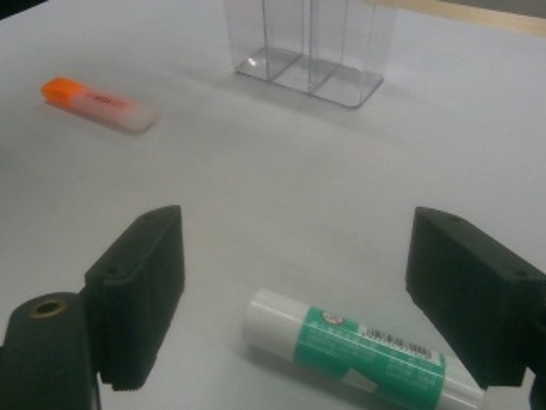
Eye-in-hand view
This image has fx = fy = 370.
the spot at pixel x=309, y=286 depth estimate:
19.7 cm
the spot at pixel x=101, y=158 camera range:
27.4 cm
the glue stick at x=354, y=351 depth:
14.9 cm
